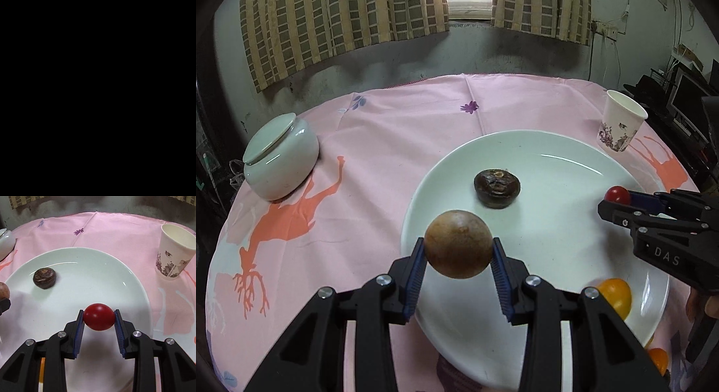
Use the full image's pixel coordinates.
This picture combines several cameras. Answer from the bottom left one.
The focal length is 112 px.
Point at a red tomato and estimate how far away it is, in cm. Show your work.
Position in the image: (99, 316)
Endpoints: (83, 317), (115, 317)
Size in pixels = 115 - 83 = 32 px
Physical size ~ 3.2 cm
Distance = focal length * physical size / size in pixels = 112 * 3.2 / 32 = 11.2 cm
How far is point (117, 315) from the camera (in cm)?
10.6
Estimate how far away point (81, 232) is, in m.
0.273
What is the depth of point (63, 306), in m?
0.159
